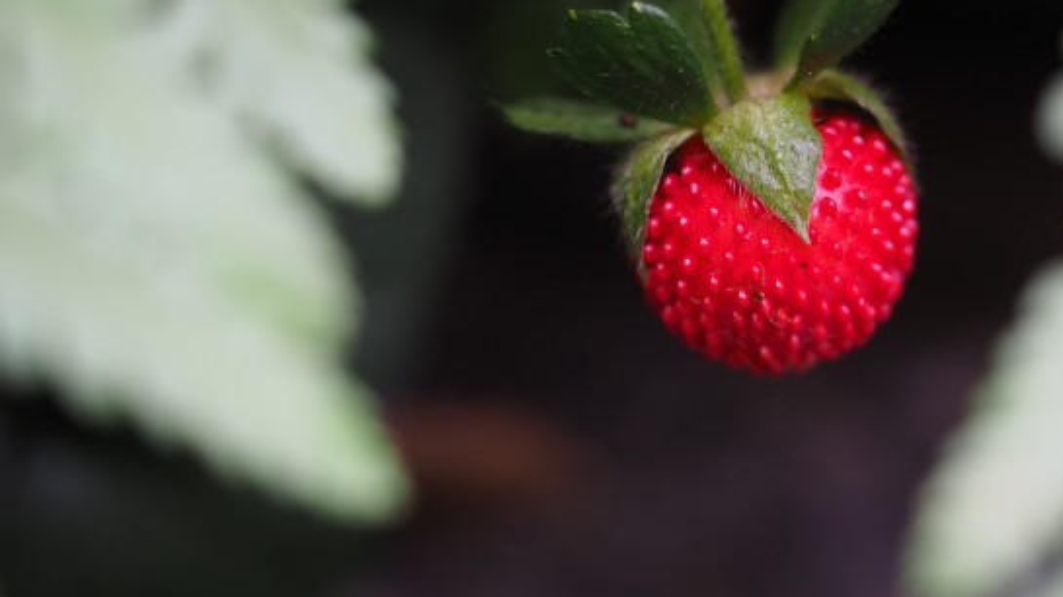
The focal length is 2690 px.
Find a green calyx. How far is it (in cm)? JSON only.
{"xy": [687, 92], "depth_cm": 12.1}
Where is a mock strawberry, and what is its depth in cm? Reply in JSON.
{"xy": [773, 264], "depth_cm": 13.1}
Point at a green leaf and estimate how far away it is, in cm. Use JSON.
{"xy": [580, 119], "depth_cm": 12.4}
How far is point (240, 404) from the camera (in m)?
0.166
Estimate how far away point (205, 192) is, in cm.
15.2
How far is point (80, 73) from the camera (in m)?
0.148
